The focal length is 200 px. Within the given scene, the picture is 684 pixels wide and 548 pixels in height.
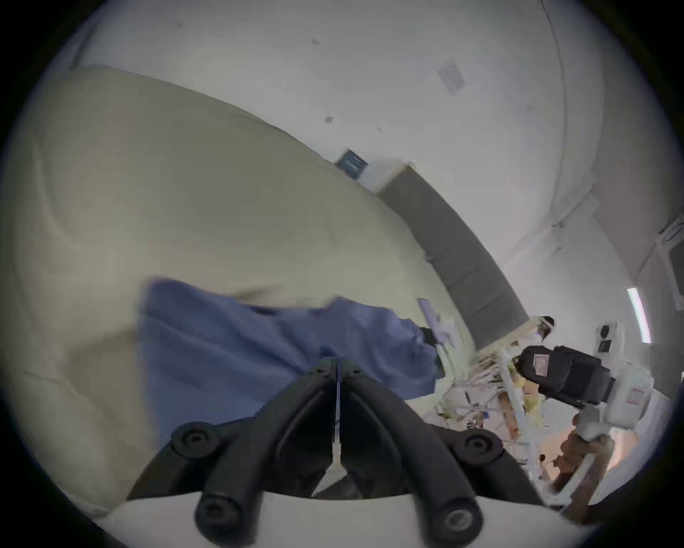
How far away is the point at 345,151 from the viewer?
104.9 cm

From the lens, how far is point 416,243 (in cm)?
98.9

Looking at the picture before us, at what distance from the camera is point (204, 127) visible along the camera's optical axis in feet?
1.096

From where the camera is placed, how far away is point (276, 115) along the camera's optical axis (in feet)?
2.468

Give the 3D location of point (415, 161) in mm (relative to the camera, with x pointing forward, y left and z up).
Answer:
(1223, -512, 796)

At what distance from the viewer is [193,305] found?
153mm

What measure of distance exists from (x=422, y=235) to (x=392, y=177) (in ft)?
1.709

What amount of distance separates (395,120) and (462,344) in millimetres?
1225

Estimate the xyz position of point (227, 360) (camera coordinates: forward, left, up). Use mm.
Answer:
(152, 103, -76)

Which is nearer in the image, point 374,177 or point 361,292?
point 361,292

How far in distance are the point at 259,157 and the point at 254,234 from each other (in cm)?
29.7

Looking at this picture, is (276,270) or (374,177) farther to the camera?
(374,177)

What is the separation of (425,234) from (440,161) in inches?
29.62

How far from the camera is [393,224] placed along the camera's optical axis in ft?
3.131

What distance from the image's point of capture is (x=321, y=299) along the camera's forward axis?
31.3 centimetres

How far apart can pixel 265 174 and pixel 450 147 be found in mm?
1428

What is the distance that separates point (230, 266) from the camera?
225 mm

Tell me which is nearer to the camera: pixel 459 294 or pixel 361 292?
pixel 361 292

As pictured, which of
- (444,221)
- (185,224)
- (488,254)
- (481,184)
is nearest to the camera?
(185,224)

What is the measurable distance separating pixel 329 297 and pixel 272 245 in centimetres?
12.4

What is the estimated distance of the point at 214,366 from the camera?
5.62 inches

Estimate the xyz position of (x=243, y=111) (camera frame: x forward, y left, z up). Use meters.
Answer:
(0.616, 0.426, 0.706)

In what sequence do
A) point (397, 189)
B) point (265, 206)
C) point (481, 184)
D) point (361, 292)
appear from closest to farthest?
point (265, 206), point (361, 292), point (397, 189), point (481, 184)
